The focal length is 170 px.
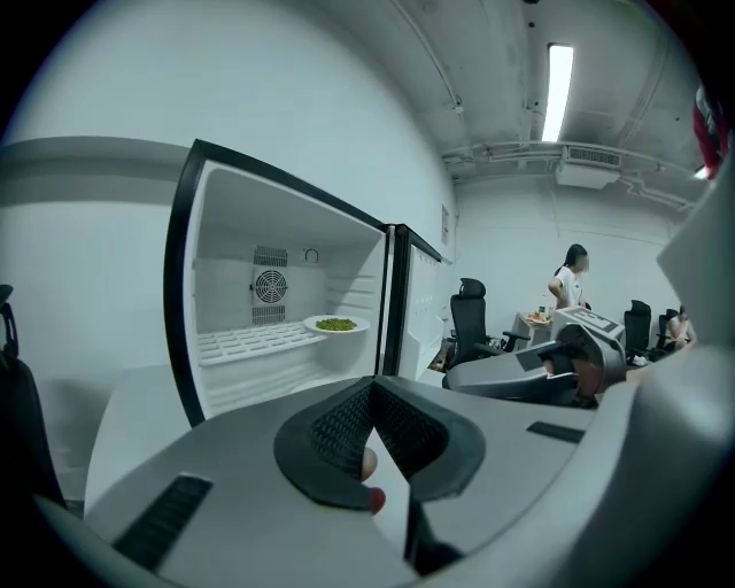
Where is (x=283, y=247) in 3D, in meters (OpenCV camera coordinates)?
(-0.227, -0.117, 0.420)

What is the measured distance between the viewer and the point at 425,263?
58.3 cm

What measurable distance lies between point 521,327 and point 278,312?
2.932 m

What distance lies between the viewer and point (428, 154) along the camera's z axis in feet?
5.929

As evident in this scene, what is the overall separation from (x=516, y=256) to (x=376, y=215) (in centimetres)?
273.0

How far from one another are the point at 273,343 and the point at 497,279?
3.289 m

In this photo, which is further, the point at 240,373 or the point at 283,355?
the point at 283,355

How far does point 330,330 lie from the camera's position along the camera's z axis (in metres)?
0.353

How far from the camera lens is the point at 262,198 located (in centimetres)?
21.2

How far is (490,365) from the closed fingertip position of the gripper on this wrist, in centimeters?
8.0

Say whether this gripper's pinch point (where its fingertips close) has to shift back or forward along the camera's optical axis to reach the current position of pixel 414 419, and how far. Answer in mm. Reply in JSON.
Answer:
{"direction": "back", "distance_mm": 40}

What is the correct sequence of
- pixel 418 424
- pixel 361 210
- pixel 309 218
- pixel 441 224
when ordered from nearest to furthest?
pixel 418 424
pixel 309 218
pixel 361 210
pixel 441 224

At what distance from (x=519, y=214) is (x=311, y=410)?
3.669 m

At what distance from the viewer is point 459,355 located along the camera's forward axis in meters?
1.163

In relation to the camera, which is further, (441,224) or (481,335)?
(441,224)

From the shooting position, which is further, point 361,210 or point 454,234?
point 454,234

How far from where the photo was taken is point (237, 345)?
0.231 metres

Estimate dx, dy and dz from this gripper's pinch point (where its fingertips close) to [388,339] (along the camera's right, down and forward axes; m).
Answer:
(0.041, 0.069, 0.325)

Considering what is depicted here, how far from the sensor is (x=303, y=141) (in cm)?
59.6

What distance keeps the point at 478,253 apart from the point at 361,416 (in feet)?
11.079

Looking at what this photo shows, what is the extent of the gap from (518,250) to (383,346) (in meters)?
3.197

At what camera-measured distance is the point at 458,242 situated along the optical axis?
295.5 cm

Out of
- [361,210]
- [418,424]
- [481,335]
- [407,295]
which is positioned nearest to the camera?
[418,424]

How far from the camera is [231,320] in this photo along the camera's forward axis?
331mm

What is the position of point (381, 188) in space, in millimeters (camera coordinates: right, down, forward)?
(84, -713, 1094)

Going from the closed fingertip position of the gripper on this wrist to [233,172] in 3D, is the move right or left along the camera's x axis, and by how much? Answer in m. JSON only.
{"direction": "left", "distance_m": 0.168}

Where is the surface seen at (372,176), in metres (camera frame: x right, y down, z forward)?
(0.019, -0.748, 0.998)
